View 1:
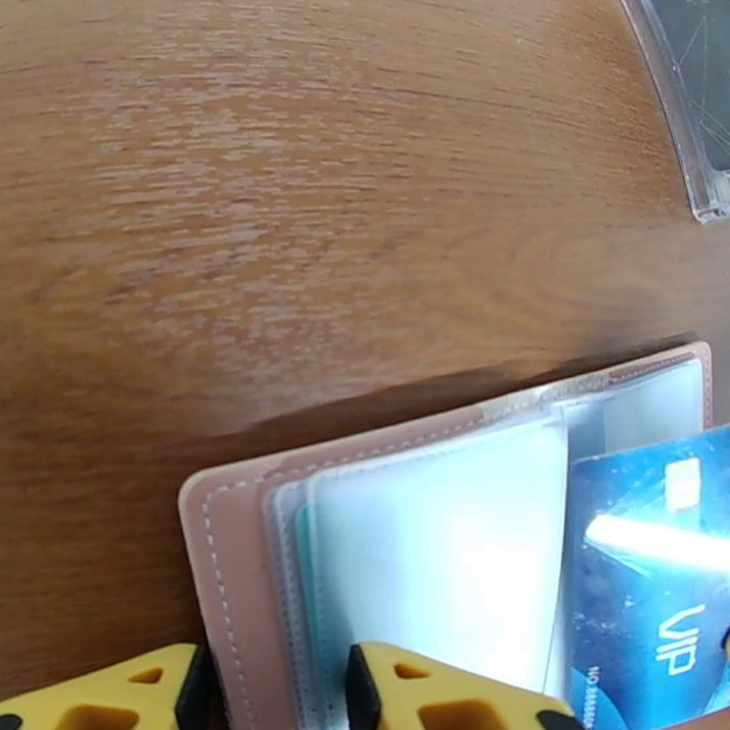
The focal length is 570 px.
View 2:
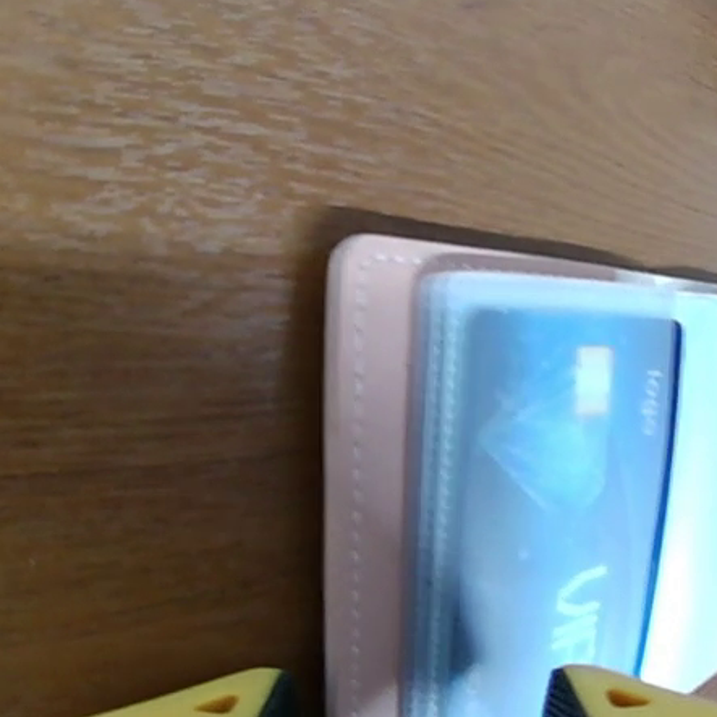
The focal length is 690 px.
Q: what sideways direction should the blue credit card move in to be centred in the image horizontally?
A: Left
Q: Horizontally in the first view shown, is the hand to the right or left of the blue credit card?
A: Left
